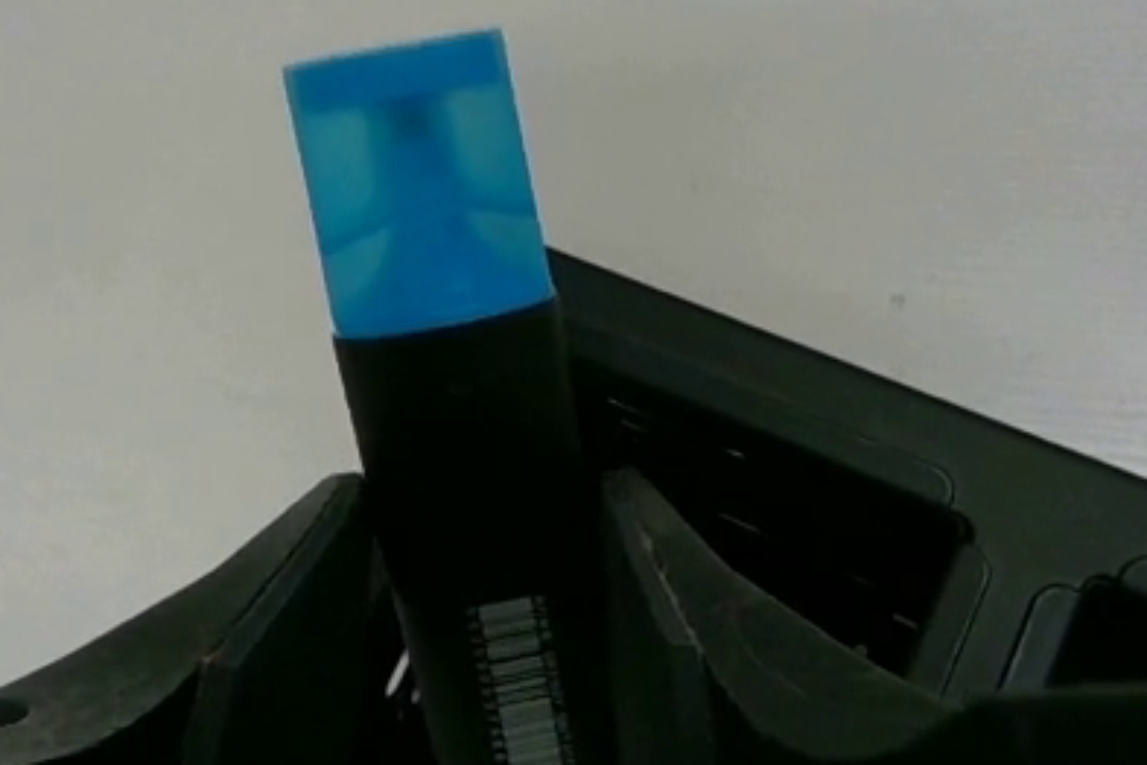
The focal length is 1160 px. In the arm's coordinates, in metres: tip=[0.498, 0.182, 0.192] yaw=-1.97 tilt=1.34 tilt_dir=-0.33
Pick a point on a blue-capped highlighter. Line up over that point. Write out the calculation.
Blue-capped highlighter: at (456, 398)
Spot straight below the gripper: (484, 496)
Gap right in the image ≈ 0.002 m
Gap up in the image ≈ 0.005 m
Image right, in the arm's axes = (cos(yaw), sin(yaw)) = (cos(-1.97), sin(-1.97)) = (-0.389, -0.921)
Image up, in the arm's axes = (-sin(yaw), cos(yaw)) = (0.921, -0.389)
Move = gap right × image right + gap up × image up = 0.002 × (-0.389, -0.921) + 0.005 × (0.921, -0.389) = (0.004, -0.004) m
New position = tip + move = (0.498, 0.182) + (0.004, -0.004) = (0.502, 0.178) m
Length of the move = √(0.004² + (-0.004)²) = 0.006 m
Lined up before the move (within 0.02 m)? 0.006 < 0.02, so yes
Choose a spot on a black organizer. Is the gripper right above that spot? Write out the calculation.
Black organizer: at (871, 486)
Spot straight below the gripper: (484, 496)
Gap right in the image ≈ 0.048 m
Gap up in the image ≈ 0.006 m
Image right, in the arm's axes = (cos(yaw), sin(yaw)) = (cos(-1.97), sin(-1.97)) = (-0.389, -0.921)
Image up, in the arm's axes = (-sin(yaw), cos(yaw)) = (0.921, -0.389)
Move = gap right × image right + gap up × image up = 0.048 × (-0.389, -0.921) + 0.006 × (0.921, -0.389) = (-0.013, -0.047) m
New position = tip + move = (0.498, 0.182) + (-0.013, -0.047) = (0.485, 0.135) m
Length of the move = √((-0.013)² + (-0.047)²) = 0.049 m
Lined up (within 0.02 m)? 0.049 ≥ 0.02, so no
